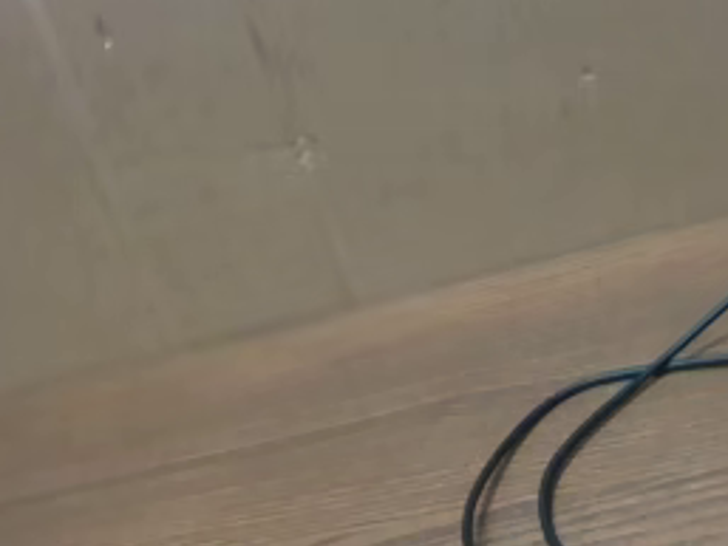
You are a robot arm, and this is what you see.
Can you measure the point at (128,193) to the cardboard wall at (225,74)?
114 mm

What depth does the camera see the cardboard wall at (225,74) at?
616 mm

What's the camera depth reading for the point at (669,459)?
391 mm

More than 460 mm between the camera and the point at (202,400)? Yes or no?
yes

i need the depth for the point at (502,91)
589 mm

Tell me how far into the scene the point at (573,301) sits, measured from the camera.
553 mm

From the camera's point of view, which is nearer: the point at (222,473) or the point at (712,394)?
the point at (712,394)

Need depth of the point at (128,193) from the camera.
660 mm

